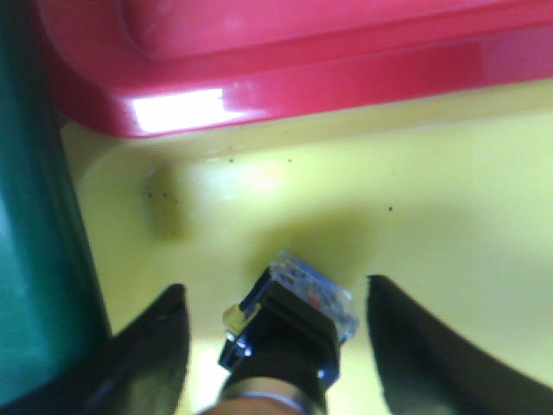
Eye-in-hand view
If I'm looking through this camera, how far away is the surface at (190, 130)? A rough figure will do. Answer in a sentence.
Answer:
From where the picture was taken, the surface at (190, 130) is about 123 millimeters away.
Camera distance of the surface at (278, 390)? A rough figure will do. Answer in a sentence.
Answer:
In camera coordinates, the surface at (278, 390) has a depth of 93 millimeters.
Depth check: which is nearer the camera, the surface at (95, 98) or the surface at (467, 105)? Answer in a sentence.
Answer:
The nearer to the camera, of the surface at (95, 98) and the surface at (467, 105), is the surface at (95, 98).
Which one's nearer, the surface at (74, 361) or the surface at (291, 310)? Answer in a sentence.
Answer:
In this photo, of the surface at (74, 361) and the surface at (291, 310), the one closer to the camera is the surface at (74, 361).
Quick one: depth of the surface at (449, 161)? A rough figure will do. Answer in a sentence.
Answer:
From the viewpoint of this photo, the surface at (449, 161) is 152 millimeters away.
